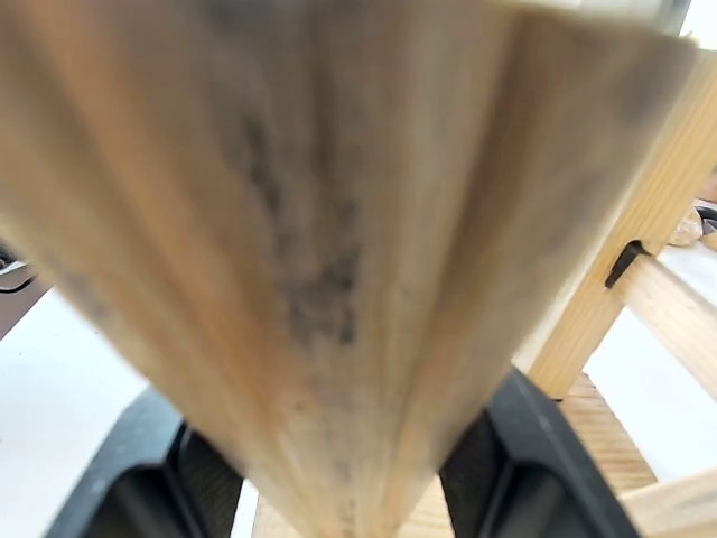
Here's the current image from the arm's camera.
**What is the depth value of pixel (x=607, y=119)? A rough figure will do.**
Maybe 4 centimetres.

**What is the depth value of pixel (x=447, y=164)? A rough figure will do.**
Maybe 5 centimetres.

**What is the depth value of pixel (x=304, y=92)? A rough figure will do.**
Maybe 4 centimetres.

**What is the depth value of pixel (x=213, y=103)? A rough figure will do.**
Maybe 4 centimetres.

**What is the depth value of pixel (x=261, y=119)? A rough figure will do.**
Maybe 4 centimetres.

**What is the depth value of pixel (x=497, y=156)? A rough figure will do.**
Maybe 5 centimetres.

